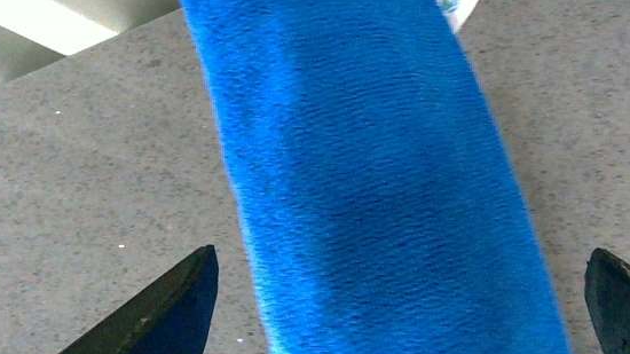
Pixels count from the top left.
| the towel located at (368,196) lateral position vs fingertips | left: 0.5 cm |
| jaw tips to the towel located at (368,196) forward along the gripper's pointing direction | 3.9 cm |
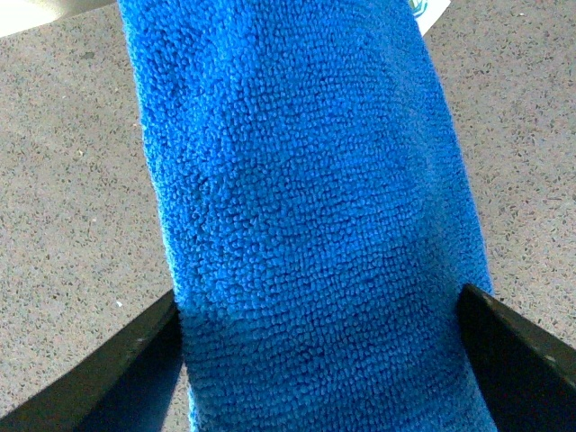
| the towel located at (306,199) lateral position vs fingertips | left: 0.5 cm |
